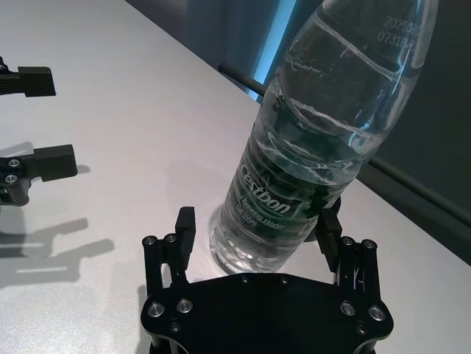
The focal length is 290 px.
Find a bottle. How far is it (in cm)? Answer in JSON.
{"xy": [341, 88], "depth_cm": 11.1}
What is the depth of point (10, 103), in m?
0.28
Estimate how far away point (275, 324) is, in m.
0.10
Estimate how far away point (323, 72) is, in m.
0.11
